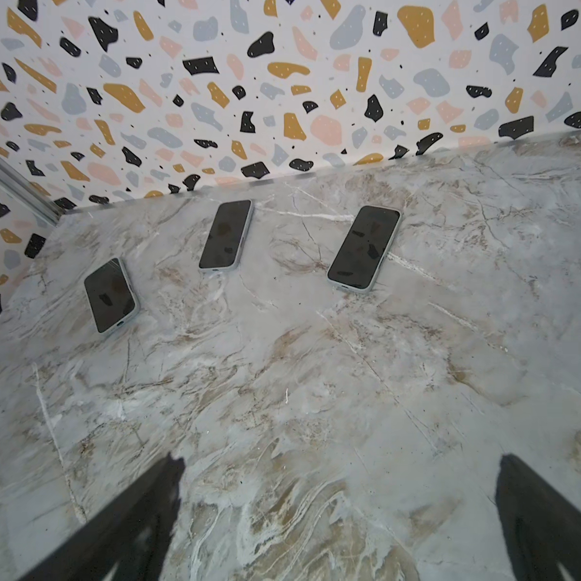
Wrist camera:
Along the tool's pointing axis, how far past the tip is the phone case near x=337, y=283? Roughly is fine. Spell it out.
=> Thirty-seven centimetres.
